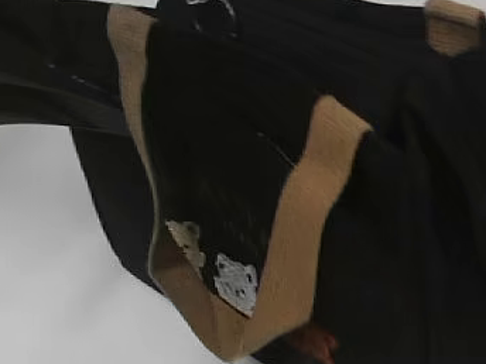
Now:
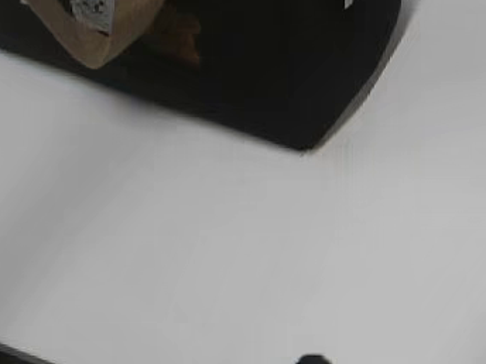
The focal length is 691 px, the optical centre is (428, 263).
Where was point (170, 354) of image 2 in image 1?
out of view
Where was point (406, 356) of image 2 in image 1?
out of view
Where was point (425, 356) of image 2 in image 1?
out of view
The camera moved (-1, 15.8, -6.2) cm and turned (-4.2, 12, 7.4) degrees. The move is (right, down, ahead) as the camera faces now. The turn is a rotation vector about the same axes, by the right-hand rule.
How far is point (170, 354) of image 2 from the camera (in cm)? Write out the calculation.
Same point in image 1: out of view, so can't triangulate
Estimated depth ≈ 35.4 cm
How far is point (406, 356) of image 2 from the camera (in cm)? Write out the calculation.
Same point in image 1: out of view, so can't triangulate
Estimated depth ≈ 35.4 cm
